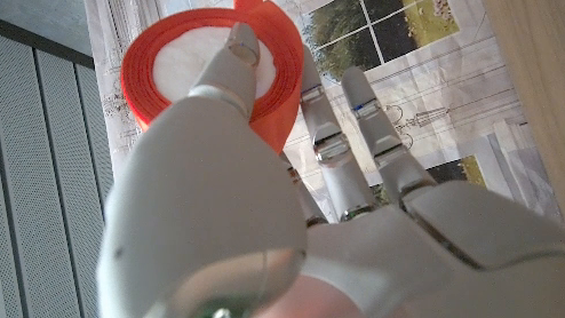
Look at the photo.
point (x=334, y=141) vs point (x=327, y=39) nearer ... point (x=334, y=141)
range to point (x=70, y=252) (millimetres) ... 1074
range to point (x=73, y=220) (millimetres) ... 1120
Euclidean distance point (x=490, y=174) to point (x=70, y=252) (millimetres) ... 1492
